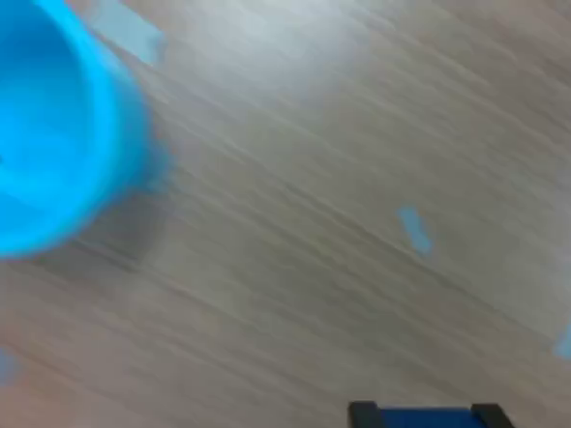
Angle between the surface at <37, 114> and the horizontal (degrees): 3
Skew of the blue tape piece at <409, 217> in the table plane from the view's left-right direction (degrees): 64
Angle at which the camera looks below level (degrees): 82
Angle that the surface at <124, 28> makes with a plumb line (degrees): 89
